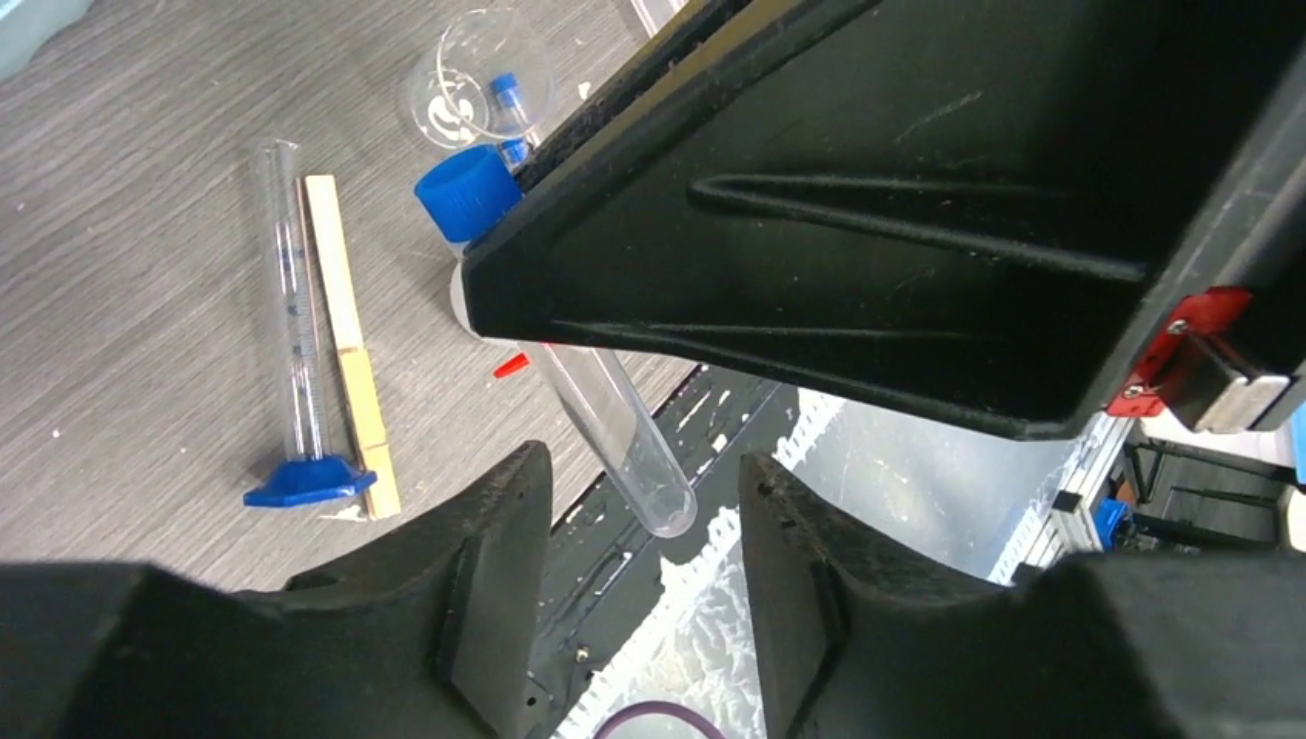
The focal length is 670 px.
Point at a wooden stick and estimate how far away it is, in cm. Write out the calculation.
Location: (319, 185)
Edges: (317, 176), (386, 517)
Span in the image = √((386 - 317)² + (517 - 176)²) = 348 px
Real span ≈ 17.4 cm
Distance = focal length · real span / span in the image = 670 · 17.4 / 348 = 33.5 cm
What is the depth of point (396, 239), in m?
0.351
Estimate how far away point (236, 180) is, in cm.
30.8
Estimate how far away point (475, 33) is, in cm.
36.3
